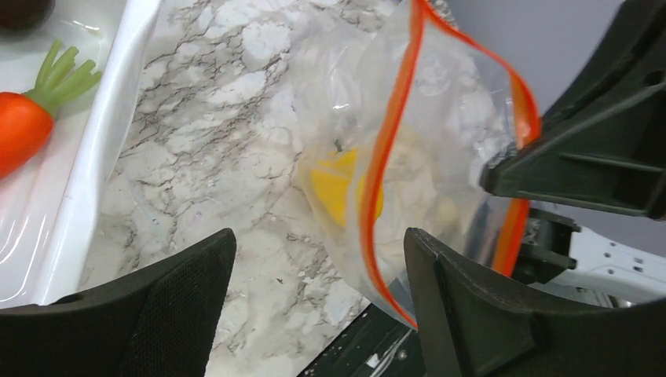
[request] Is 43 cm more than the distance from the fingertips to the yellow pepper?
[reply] Yes.
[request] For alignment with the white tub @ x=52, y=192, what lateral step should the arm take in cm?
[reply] 21.5 cm to the left.
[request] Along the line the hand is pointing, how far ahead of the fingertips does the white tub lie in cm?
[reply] 9.0 cm.
